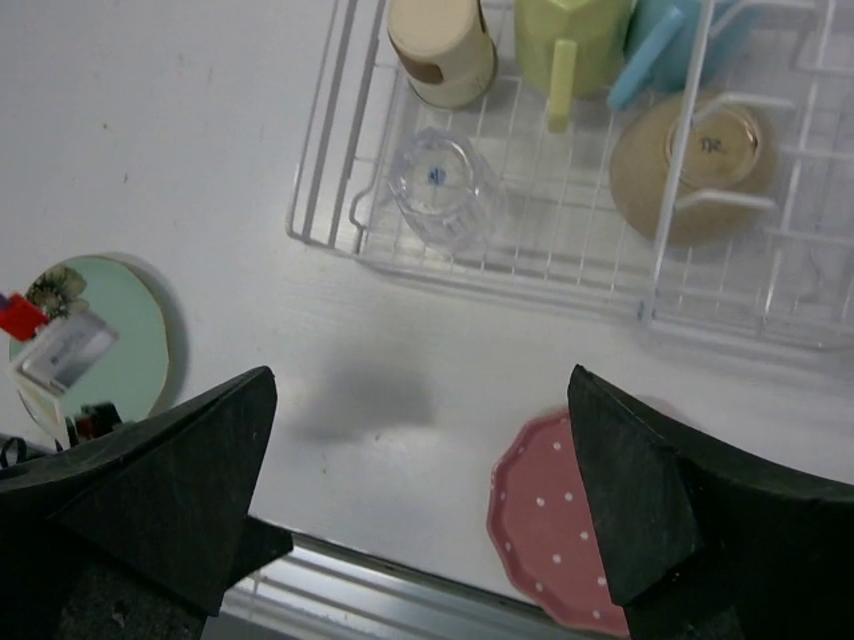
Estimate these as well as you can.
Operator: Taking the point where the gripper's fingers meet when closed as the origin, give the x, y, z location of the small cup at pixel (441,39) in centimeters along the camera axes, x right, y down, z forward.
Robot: [0.8, -20.9, 20.9]
